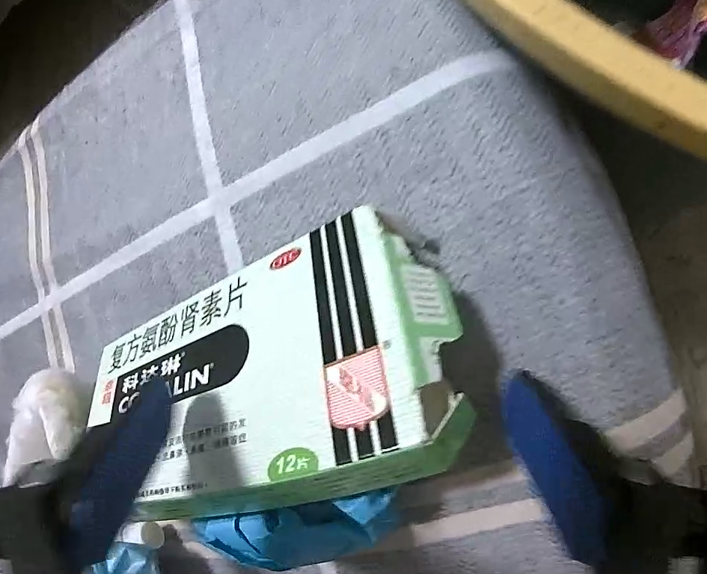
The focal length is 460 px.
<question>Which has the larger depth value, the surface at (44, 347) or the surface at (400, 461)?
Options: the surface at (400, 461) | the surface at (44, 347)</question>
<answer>the surface at (44, 347)</answer>
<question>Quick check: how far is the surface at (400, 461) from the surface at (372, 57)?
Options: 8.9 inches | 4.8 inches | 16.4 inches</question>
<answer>4.8 inches</answer>
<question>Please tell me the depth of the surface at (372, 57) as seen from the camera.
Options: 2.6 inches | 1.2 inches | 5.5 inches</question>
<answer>5.5 inches</answer>
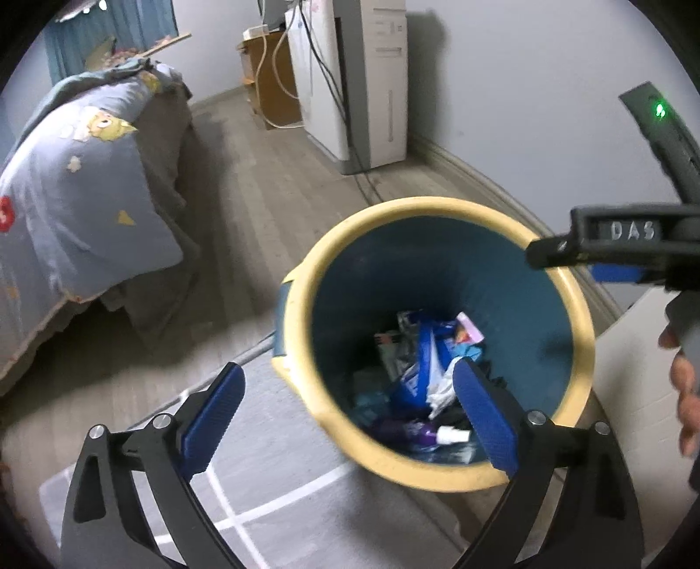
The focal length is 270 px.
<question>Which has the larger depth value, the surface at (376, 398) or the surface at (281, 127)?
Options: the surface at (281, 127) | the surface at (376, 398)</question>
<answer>the surface at (281, 127)</answer>
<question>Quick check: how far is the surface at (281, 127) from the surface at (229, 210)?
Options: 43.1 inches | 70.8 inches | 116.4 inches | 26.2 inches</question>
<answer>26.2 inches</answer>
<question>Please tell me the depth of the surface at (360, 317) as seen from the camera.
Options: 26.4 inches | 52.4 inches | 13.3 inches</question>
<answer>13.3 inches</answer>
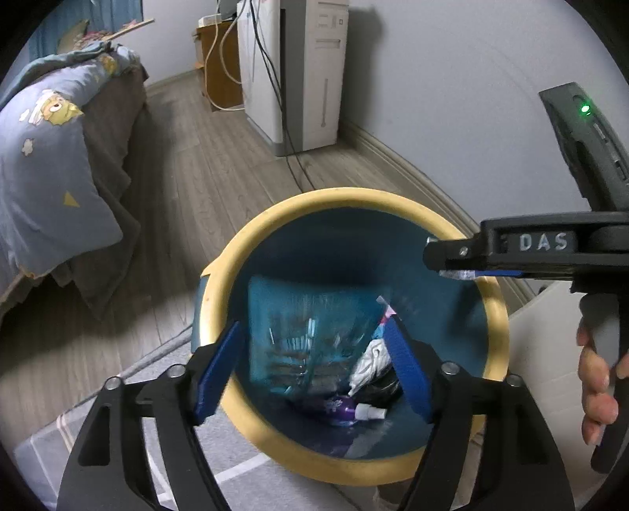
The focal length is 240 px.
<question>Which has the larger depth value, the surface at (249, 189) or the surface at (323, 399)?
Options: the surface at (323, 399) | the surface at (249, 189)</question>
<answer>the surface at (249, 189)</answer>
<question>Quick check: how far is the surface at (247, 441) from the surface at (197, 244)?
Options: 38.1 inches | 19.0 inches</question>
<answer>19.0 inches</answer>
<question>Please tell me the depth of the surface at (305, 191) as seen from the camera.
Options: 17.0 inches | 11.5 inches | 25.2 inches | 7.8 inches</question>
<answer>25.2 inches</answer>
